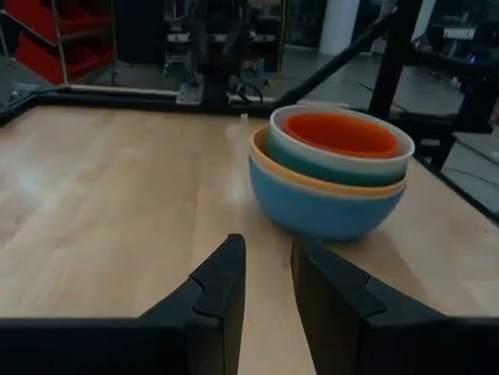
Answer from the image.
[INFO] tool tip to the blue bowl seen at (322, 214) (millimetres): 223
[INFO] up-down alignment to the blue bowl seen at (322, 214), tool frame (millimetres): down: 76
